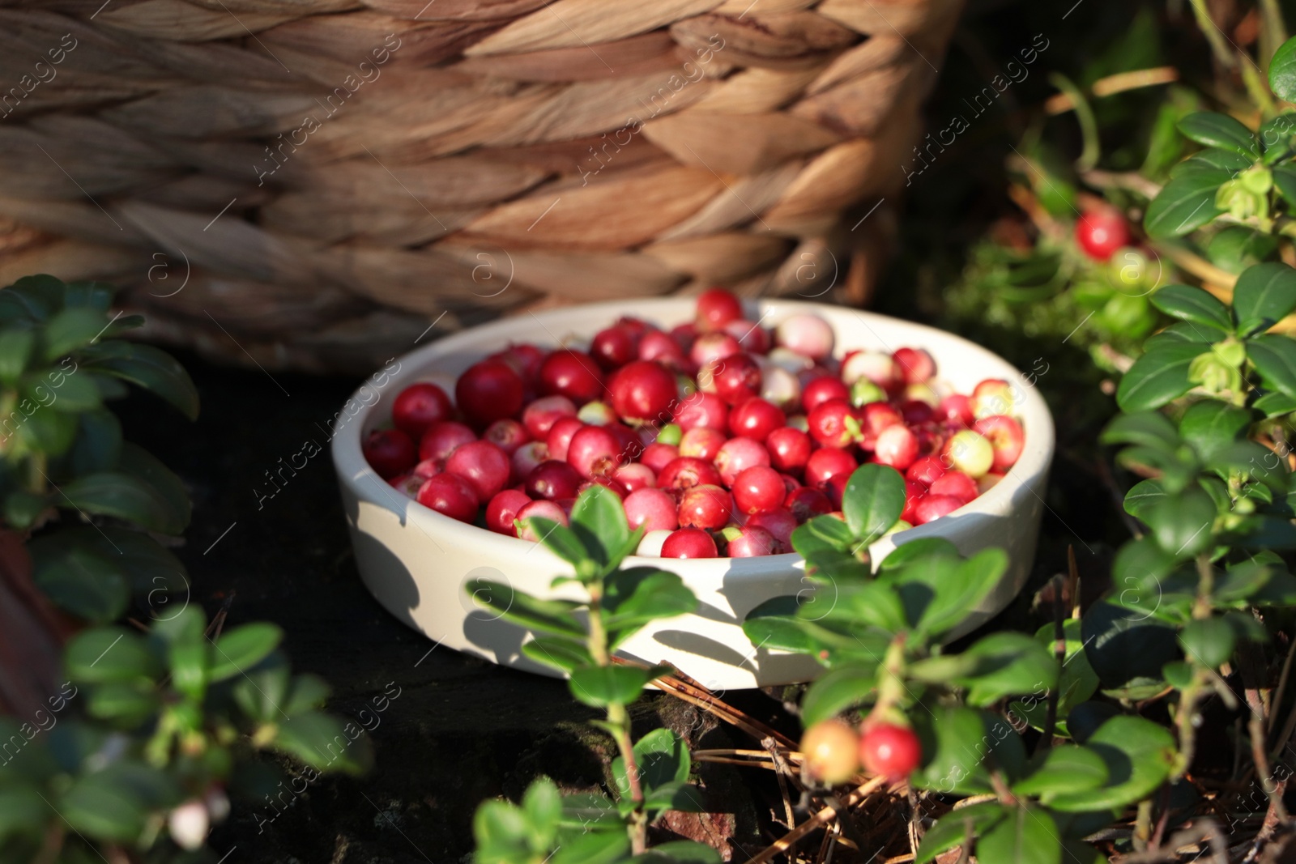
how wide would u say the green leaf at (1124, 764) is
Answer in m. Just about 0.011 meters.
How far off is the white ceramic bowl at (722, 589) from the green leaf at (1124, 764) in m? I'd say 0.060 meters.
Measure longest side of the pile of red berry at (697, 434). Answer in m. 0.117 meters.
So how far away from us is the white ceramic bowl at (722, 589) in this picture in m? Looks like 0.224 meters.
